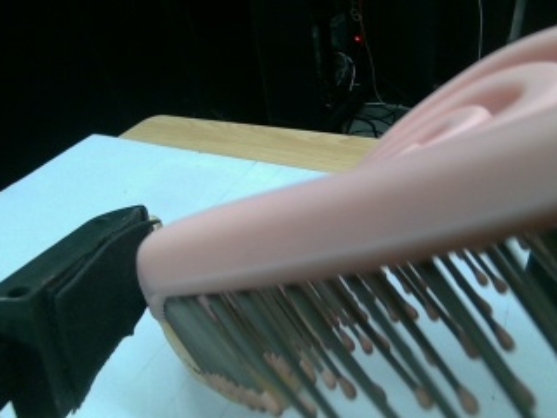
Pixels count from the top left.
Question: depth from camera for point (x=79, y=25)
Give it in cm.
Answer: Approximately 105.6 cm.

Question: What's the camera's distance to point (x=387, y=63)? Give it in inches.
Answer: Somewhere near 66.9 in.

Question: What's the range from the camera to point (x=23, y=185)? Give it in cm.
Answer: 44.5 cm, roughly.

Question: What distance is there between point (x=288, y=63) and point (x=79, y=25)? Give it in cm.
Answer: ~66.7 cm

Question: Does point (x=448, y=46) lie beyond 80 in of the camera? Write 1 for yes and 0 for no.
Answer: 0

